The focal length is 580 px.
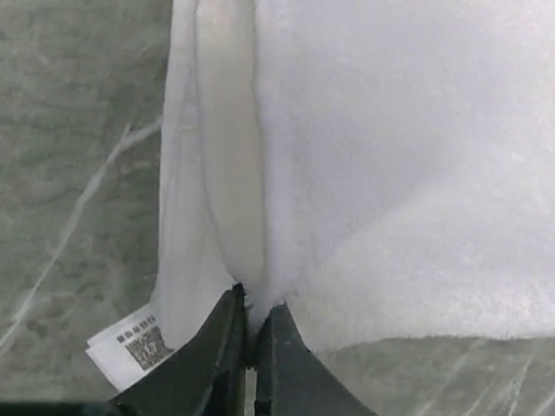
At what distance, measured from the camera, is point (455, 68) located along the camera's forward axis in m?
0.225

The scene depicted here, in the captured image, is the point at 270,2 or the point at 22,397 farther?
the point at 22,397

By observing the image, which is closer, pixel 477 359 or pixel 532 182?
pixel 532 182

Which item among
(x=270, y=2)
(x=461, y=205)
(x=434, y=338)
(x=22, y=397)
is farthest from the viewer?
(x=434, y=338)

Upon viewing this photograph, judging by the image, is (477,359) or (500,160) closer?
(500,160)

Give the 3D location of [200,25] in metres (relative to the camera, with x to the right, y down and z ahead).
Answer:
(-0.025, -0.060, 0.194)

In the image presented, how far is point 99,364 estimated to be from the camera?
0.225 m

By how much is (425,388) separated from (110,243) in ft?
0.585

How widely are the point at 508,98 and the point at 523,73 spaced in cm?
1.2

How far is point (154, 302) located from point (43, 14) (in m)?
0.109

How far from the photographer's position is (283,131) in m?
0.208

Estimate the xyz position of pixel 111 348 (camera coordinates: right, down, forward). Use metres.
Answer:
(-0.065, 0.055, 0.224)

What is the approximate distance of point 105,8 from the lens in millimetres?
190

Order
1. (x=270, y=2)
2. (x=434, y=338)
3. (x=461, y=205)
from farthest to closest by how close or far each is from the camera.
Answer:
(x=434, y=338) > (x=461, y=205) > (x=270, y=2)

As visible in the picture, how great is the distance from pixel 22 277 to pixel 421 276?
15.3 cm

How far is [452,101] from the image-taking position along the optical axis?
0.748ft

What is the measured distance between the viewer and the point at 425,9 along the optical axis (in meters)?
0.215

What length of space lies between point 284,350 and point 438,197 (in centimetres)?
15.1

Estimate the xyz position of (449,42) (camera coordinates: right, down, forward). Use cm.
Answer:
(6.5, -6.2, 22.1)

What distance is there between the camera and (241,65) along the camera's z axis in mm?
199

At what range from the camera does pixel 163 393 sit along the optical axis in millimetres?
82

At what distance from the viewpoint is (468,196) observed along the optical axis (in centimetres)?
23.9

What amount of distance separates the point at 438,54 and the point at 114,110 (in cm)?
12.1
